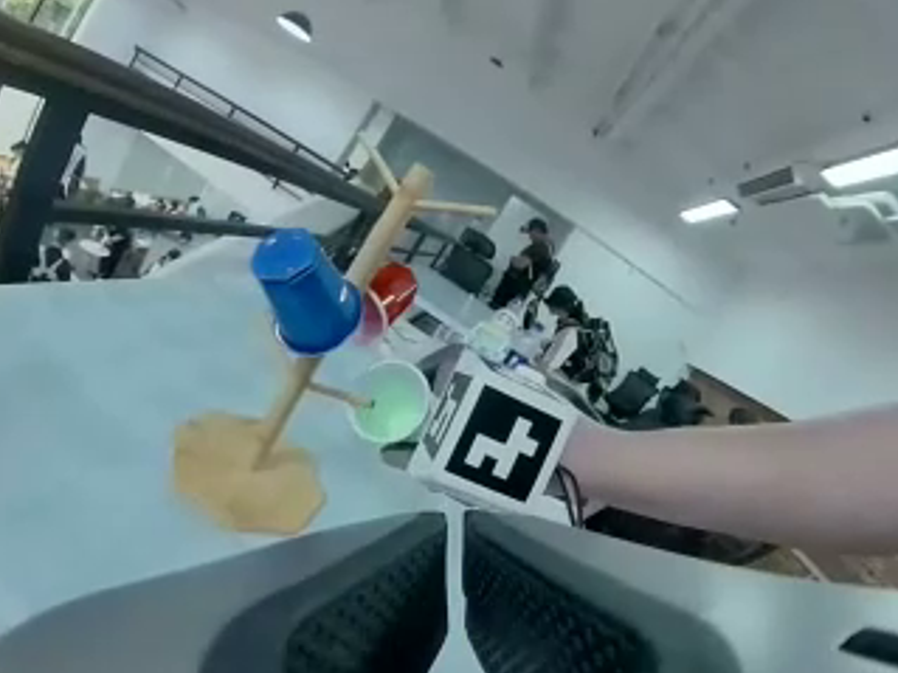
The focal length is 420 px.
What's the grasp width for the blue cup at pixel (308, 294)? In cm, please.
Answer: A grasp on the blue cup at pixel (308, 294) requires a jaw opening of about 5.1 cm.
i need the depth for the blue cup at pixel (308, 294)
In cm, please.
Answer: The distance from the camera to the blue cup at pixel (308, 294) is 28.0 cm.
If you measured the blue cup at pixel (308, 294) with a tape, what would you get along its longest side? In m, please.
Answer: Measured along its longest side, the blue cup at pixel (308, 294) is about 0.092 m.
